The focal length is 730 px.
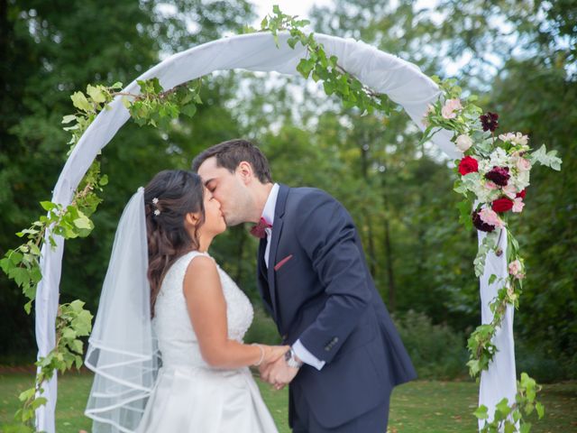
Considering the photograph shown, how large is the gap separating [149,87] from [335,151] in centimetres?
1747

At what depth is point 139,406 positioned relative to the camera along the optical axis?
3.30m

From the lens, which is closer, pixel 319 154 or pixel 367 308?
pixel 367 308

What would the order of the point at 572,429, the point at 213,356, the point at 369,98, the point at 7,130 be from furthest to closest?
the point at 7,130
the point at 572,429
the point at 369,98
the point at 213,356

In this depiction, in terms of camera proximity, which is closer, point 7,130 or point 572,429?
point 572,429

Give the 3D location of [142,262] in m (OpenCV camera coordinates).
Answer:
(-0.66, 0.21, 3.29)

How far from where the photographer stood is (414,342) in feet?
43.3

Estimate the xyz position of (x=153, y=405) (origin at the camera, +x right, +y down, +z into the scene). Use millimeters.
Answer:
(-610, 855, 3316)

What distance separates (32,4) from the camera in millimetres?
11875

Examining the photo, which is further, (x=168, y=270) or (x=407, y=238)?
(x=407, y=238)

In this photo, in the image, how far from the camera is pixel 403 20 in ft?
40.4

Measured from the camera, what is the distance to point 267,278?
3631 mm

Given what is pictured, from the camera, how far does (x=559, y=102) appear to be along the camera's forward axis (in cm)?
895

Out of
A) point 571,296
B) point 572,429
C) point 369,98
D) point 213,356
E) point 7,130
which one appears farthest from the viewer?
point 7,130

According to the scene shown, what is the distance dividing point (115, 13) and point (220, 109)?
11.8 feet

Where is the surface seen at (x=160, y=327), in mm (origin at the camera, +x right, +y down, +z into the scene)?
(-584, 502, 3330)

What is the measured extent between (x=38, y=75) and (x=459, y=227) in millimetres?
6962

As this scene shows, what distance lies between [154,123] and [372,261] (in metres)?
17.3

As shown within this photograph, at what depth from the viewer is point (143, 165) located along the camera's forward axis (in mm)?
13773

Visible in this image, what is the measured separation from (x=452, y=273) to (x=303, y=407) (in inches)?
338

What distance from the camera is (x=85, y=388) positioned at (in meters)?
10.1

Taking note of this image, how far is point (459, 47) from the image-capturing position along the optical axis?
33.7 ft

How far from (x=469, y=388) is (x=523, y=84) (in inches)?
163
